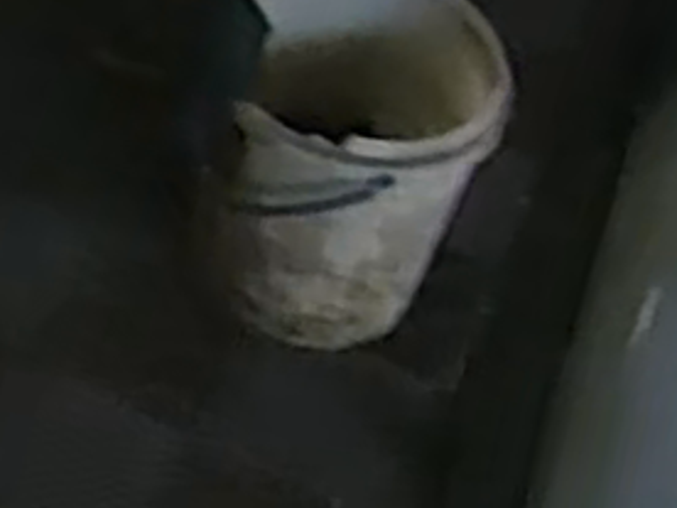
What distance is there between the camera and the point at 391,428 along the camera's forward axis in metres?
1.752

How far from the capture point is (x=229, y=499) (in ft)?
5.726

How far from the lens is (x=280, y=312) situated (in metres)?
1.688

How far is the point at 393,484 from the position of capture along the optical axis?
170.5cm

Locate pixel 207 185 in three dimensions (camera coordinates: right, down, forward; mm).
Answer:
(-143, -75, 1799)

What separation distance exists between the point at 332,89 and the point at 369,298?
0.214 meters

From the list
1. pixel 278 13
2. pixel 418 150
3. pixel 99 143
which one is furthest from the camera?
pixel 99 143

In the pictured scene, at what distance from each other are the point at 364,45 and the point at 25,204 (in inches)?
19.94

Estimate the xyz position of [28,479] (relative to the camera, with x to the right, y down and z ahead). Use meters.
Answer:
(-0.333, 0.243, 1.758)

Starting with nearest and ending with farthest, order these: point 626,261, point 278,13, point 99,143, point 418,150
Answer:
point 626,261, point 418,150, point 278,13, point 99,143

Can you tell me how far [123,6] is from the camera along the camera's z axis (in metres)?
1.837

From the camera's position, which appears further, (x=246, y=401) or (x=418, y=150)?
(x=246, y=401)

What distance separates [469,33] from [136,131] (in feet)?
1.488

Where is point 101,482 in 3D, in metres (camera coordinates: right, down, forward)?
(-0.256, 0.248, 1.777)

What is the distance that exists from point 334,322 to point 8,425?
40.6 cm

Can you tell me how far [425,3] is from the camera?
165.4 centimetres

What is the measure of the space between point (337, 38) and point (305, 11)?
0.152ft

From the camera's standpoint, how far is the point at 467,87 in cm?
160.1

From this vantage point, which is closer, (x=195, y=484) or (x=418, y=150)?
(x=418, y=150)

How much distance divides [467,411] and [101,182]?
501mm

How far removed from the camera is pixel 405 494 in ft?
5.549

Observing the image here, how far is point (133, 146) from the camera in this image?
1.871 metres
